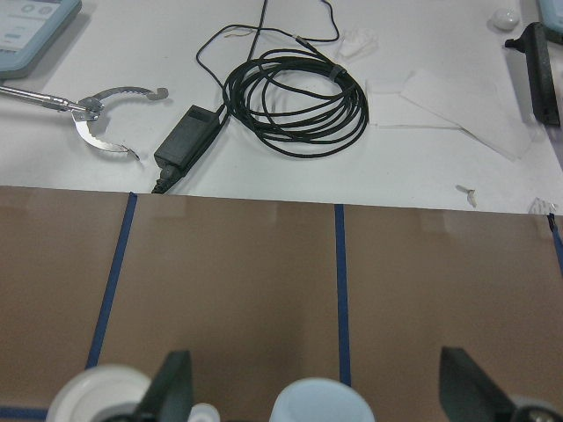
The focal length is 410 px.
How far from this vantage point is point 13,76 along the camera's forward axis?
65.1cm

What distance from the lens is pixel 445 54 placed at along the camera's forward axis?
716mm

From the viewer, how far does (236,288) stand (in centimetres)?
42.0

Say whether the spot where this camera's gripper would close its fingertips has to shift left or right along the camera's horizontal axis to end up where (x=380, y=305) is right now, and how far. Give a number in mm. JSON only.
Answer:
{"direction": "right", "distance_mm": 86}

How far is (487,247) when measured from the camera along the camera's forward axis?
44.6cm

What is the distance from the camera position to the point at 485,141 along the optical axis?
2.028ft

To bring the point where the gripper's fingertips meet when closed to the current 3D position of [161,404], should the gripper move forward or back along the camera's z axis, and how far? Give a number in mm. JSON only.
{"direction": "back", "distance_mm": 49}

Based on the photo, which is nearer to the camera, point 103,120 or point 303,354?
point 303,354

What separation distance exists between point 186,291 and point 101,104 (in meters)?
0.366

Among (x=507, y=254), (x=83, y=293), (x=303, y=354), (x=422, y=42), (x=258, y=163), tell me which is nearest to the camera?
(x=303, y=354)

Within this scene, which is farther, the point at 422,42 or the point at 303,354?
the point at 422,42

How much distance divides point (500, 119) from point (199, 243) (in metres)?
0.508

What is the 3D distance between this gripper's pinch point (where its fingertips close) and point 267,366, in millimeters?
241

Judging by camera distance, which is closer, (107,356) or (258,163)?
(107,356)

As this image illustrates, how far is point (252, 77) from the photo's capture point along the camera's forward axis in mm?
665

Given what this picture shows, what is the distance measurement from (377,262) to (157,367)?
24.2 cm

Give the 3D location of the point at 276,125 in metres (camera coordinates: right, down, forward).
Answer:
(-0.010, -0.127, 0.606)

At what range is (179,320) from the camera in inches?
15.87

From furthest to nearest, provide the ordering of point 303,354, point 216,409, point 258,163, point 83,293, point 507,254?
1. point 258,163
2. point 507,254
3. point 83,293
4. point 303,354
5. point 216,409

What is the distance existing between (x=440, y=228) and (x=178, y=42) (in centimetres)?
54.9

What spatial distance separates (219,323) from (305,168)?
0.890 ft

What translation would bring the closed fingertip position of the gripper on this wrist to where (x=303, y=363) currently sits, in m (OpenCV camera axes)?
(0.007, 0.086, 0.225)

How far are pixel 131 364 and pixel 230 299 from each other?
108 mm

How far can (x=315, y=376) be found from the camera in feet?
1.244

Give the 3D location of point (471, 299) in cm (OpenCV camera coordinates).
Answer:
(19.2, 9.0, 41.7)

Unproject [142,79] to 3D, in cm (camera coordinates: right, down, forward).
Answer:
(-23.3, -21.7, 67.4)

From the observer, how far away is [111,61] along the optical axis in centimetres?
69.4
